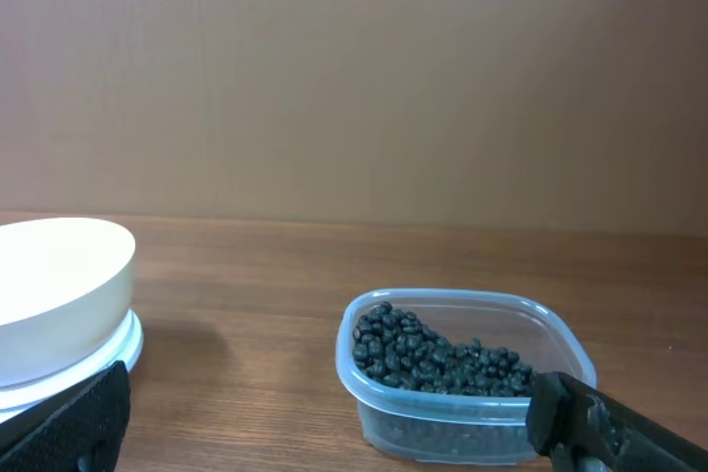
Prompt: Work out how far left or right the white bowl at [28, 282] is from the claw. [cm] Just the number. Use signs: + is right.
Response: -27.7

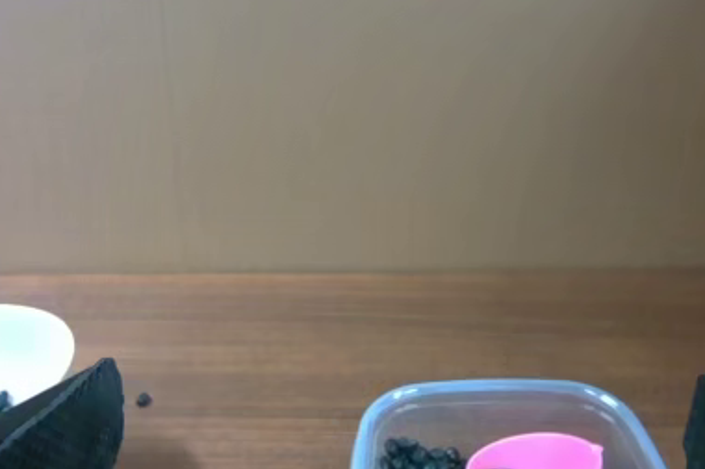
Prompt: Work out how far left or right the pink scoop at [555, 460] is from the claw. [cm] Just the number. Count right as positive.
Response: 8.2

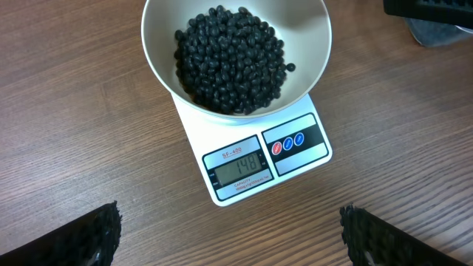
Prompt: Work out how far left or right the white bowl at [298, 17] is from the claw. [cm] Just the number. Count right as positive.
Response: 6.4

